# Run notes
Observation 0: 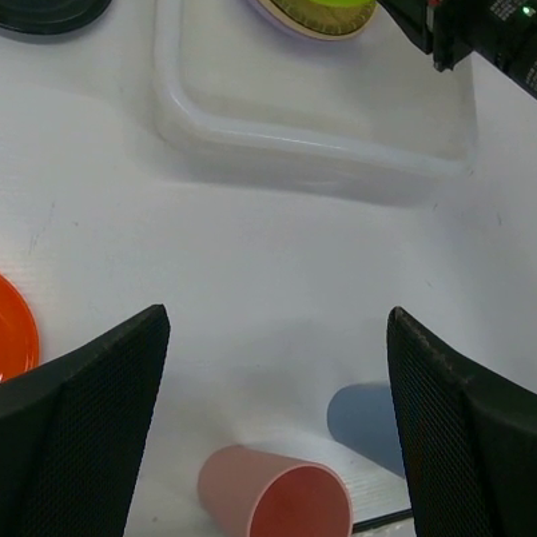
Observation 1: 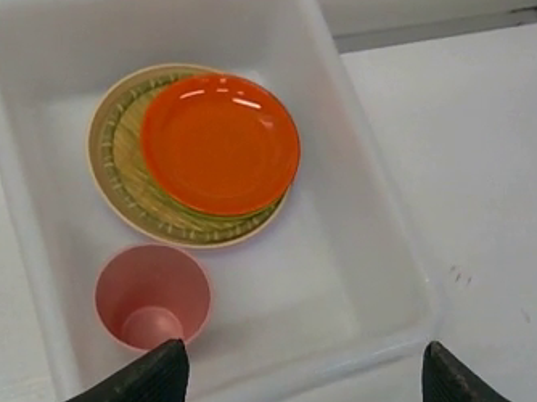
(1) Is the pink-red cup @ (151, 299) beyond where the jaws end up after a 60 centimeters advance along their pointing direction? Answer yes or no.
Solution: no
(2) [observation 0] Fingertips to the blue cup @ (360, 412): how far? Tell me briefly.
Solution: Looks like 35.6 centimeters.
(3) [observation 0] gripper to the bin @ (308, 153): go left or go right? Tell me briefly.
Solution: Looks like right.
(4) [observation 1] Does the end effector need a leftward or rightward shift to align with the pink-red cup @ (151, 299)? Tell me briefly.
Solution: I'd say left.
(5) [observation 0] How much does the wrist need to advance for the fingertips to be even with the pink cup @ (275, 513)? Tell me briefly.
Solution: Roughly 2.5 centimeters.
